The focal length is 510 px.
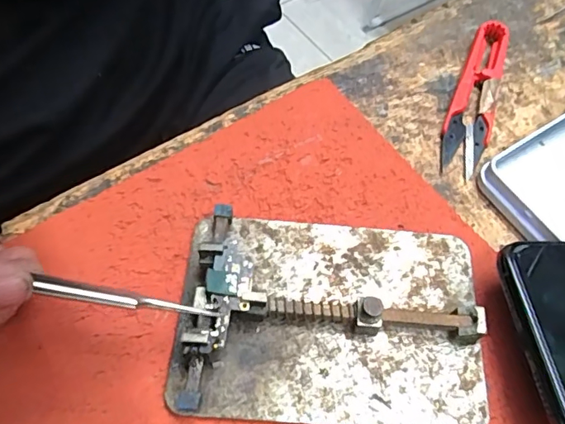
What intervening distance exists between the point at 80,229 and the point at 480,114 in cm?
20.0

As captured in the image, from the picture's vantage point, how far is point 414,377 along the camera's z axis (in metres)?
0.190

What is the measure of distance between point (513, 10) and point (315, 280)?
0.218 metres

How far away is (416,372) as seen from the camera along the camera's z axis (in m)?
0.191

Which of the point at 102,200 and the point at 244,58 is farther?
the point at 244,58

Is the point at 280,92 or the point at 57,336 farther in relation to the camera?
the point at 280,92

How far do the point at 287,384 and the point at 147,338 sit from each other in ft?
0.187

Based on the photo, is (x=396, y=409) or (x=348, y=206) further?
(x=348, y=206)

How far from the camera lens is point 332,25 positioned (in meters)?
1.300

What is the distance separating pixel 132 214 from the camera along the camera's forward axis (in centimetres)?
22.3

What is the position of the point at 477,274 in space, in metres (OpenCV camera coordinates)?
(0.083, 0.027, 0.212)

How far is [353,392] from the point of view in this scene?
187 mm

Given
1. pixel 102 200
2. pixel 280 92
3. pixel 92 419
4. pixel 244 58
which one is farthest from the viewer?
pixel 244 58

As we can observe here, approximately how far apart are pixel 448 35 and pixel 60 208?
0.227m

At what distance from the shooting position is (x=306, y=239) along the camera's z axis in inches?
8.52

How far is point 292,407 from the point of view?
184 millimetres

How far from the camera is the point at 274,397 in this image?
18.5 cm

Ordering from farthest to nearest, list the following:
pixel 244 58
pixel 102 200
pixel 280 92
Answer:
pixel 244 58
pixel 280 92
pixel 102 200

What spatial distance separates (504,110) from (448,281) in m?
0.113

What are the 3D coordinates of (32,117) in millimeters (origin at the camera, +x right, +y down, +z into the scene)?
(-143, -54, 297)

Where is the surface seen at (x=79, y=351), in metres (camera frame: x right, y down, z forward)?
(-0.076, 0.053, 0.195)

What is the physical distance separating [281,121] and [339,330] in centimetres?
10.8

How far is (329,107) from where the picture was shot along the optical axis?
0.841ft
